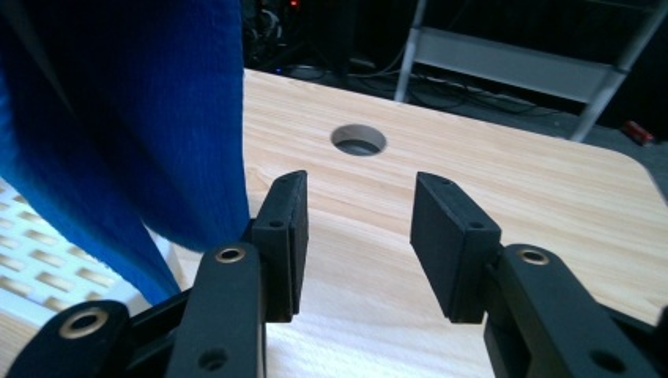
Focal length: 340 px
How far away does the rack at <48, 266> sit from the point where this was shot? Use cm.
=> 17.6 centimetres
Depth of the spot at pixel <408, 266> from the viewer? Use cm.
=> 20.7 centimetres
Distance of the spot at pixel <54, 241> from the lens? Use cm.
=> 18.8 centimetres
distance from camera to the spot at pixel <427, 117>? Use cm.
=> 34.3 centimetres
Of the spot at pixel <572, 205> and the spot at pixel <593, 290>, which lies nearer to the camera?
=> The spot at pixel <593, 290>
